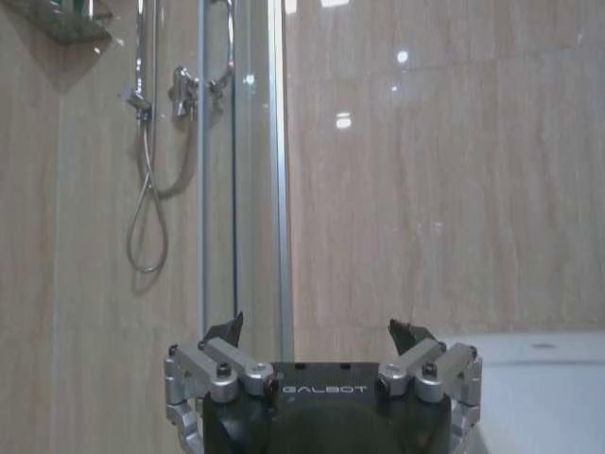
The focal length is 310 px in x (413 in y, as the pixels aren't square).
How much more distant from the viewpoint is the spot at pixel (51, 334) than the spot at pixel (512, 69)? 140 mm.
How much more distant from the viewpoint is the spot at pixel (138, 255) than the spot at pixel (575, 314)? 241 mm.
How much more distant from the viewpoint is the spot at pixel (20, 308) than the spot at pixel (490, 322)? 143 mm.
Along the viewing direction, how far away is the spot at pixel (71, 285)? 1066 mm.
